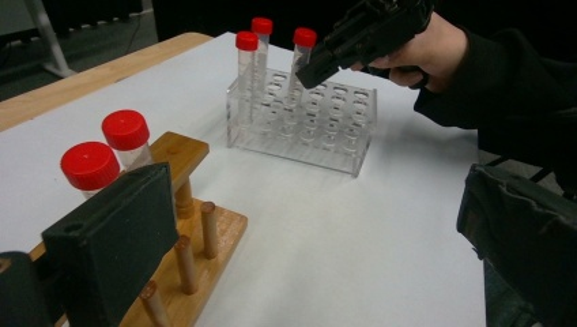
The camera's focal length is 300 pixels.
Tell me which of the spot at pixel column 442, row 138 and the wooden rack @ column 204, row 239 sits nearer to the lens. wooden rack @ column 204, row 239
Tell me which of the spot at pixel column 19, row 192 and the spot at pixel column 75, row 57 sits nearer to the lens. spot at pixel column 19, row 192
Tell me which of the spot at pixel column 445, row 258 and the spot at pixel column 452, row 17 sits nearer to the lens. spot at pixel column 445, row 258
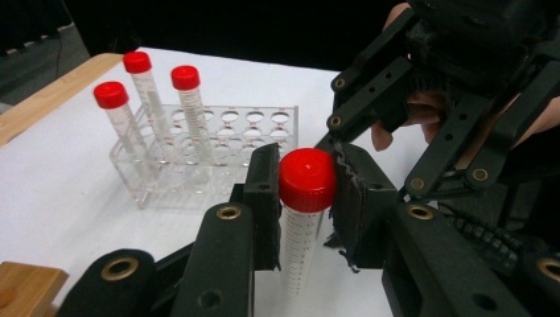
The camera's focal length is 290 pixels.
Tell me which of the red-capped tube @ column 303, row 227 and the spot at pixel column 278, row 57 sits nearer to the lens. red-capped tube @ column 303, row 227
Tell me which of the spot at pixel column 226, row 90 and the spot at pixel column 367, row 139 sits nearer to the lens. spot at pixel column 367, row 139
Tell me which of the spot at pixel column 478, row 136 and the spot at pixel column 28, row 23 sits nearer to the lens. spot at pixel column 478, row 136
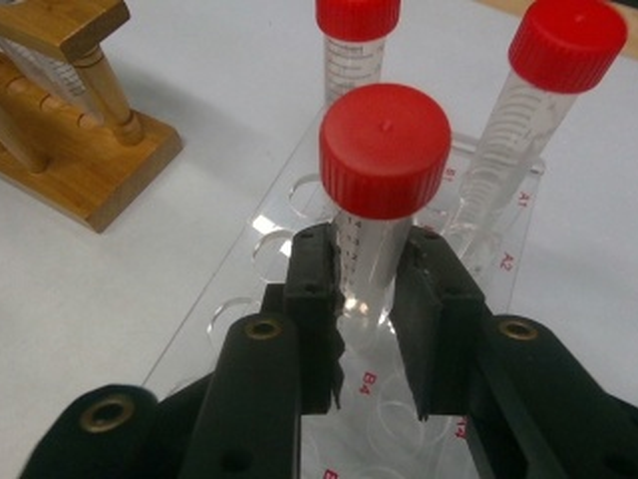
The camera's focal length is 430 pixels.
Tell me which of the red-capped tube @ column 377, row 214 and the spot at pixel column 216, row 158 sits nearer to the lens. red-capped tube @ column 377, row 214
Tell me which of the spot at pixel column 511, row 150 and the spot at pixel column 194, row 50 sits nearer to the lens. spot at pixel column 511, row 150
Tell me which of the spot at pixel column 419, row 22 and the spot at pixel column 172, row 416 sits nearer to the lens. spot at pixel column 172, row 416
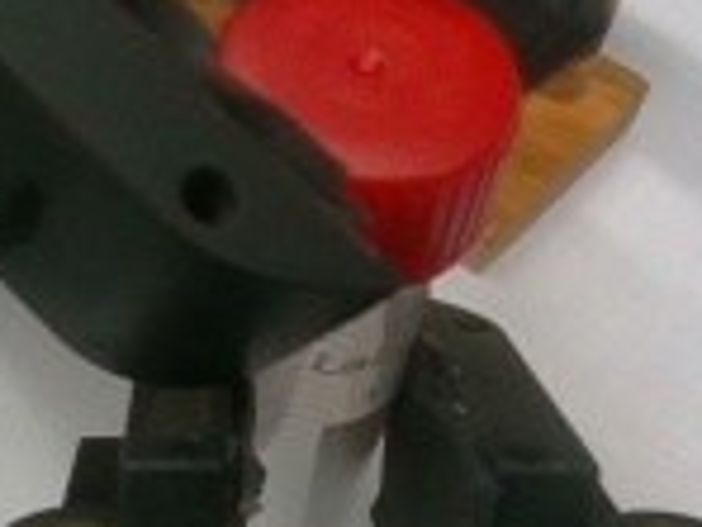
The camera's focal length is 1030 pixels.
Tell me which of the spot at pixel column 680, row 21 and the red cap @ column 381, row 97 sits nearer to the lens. red cap @ column 381, row 97
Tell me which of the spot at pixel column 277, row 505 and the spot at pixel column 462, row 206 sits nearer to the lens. spot at pixel column 462, row 206
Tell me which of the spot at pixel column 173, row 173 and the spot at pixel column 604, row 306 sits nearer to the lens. spot at pixel column 173, row 173
